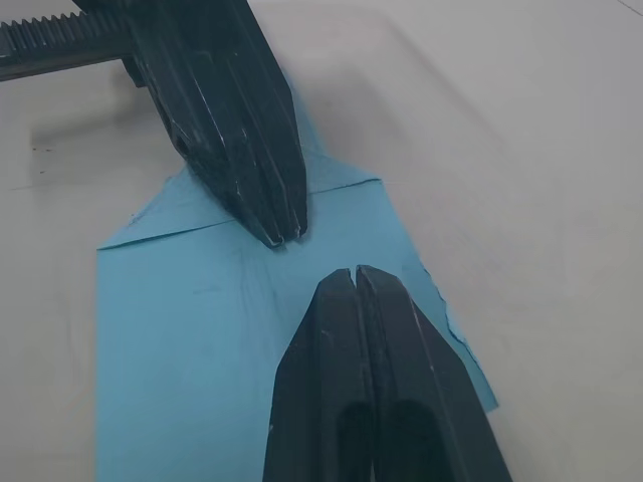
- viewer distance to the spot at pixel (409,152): 5.6 in
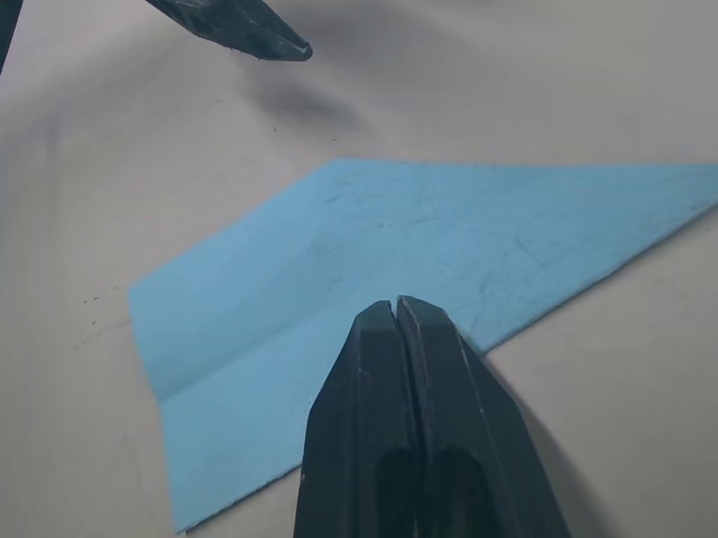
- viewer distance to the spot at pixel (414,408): 2.6 in
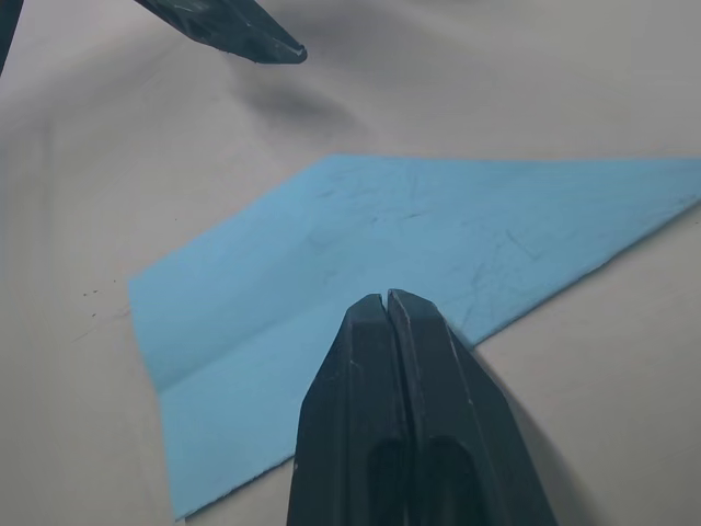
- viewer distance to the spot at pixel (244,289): 4.7 in
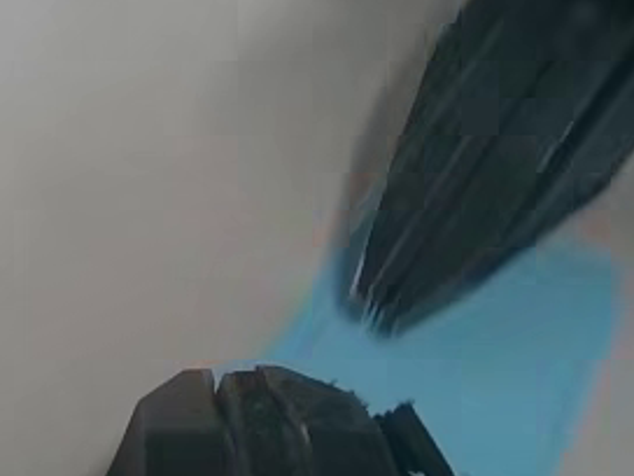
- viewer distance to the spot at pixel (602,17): 5.4 in
